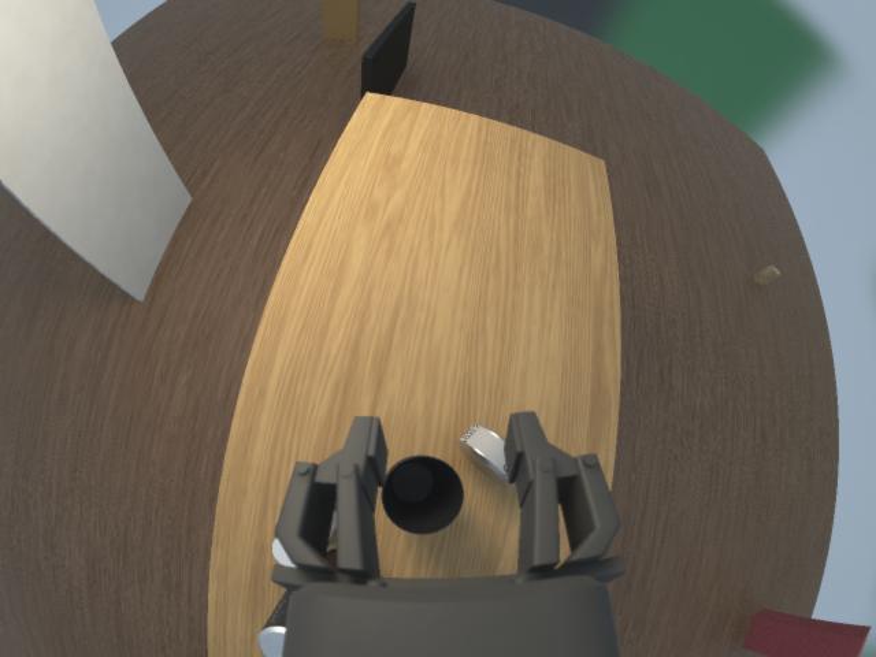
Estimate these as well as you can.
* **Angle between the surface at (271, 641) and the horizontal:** 1°
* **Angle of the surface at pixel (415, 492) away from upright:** 89°
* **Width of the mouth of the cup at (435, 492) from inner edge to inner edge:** 76 millimetres
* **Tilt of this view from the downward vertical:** 20°
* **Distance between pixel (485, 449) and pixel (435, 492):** 90 millimetres
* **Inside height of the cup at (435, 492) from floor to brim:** 103 millimetres
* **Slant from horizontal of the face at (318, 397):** 0°
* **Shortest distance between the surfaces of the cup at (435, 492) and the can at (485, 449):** 33 millimetres
